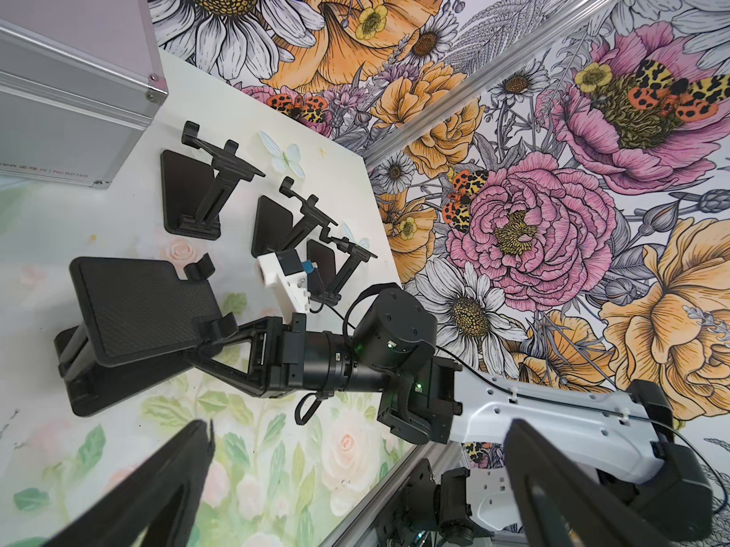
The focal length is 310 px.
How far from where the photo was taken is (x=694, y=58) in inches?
22.84

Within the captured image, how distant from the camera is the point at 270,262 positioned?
0.338 m

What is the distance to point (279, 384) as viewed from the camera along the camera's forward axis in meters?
0.269

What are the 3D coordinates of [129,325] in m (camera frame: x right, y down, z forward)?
(-0.154, 0.031, 0.200)

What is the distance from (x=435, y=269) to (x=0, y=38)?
32.12 inches

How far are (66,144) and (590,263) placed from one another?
2.837 feet

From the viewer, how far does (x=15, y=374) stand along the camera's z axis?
0.813 feet

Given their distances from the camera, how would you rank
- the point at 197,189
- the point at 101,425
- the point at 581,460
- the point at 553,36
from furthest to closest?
1. the point at 553,36
2. the point at 197,189
3. the point at 581,460
4. the point at 101,425

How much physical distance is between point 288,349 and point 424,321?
0.419ft

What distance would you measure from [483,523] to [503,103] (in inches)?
32.46

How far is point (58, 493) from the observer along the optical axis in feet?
0.810

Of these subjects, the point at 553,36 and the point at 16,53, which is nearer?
the point at 16,53

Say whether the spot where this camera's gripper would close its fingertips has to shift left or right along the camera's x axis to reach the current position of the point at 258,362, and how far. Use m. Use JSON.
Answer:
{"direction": "left", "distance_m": 0.098}

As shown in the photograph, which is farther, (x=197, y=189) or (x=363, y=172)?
(x=363, y=172)

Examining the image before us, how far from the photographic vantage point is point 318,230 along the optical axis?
2.078 feet

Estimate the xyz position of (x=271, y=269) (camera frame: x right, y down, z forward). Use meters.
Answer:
(-0.103, -0.005, 0.334)

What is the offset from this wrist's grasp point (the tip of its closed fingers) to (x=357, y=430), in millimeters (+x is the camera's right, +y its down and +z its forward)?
(-13, 203, 437)

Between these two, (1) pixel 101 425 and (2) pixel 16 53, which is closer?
(2) pixel 16 53

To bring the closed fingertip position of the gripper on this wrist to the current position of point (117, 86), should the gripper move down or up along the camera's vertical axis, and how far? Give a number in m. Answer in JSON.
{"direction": "up", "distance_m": 0.186}

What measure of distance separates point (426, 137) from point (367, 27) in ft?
1.209

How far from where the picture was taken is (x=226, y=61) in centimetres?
53.4

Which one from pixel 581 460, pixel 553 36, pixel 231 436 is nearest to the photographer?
pixel 581 460

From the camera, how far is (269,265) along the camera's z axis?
336 millimetres

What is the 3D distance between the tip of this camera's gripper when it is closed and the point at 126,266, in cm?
21.2

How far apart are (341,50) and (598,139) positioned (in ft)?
1.878

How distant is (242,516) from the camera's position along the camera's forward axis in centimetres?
34.9

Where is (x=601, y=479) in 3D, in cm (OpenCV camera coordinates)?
(23.4, 19.1, 31.3)
